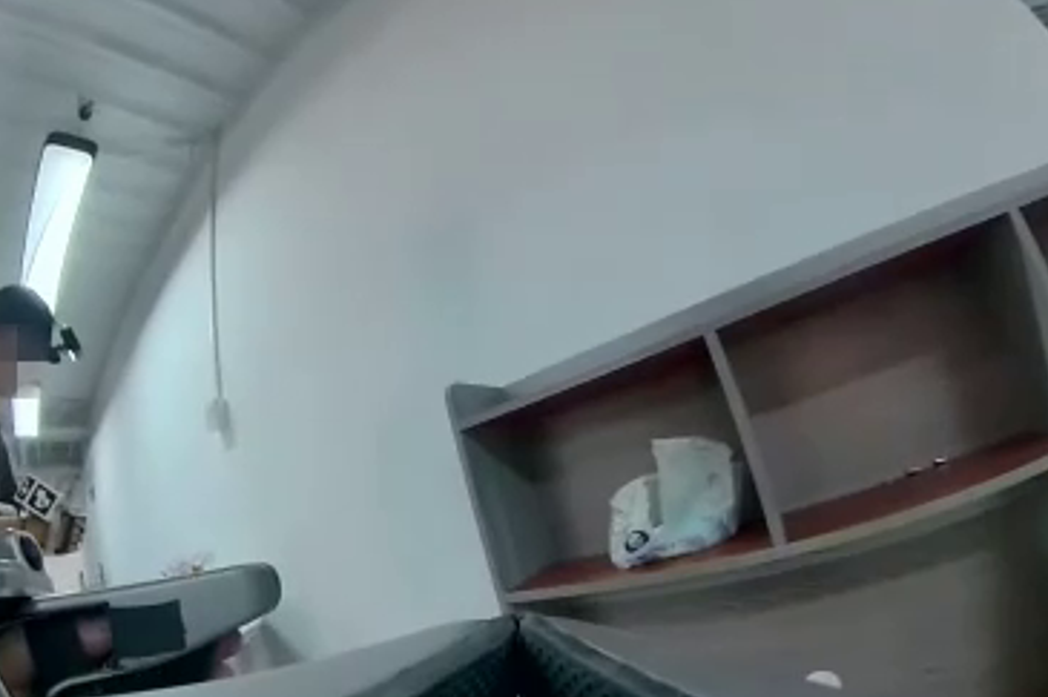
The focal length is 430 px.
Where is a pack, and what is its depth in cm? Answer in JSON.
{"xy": [676, 503], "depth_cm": 41.9}
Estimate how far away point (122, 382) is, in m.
2.029
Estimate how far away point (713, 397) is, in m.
0.501
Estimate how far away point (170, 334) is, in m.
1.495
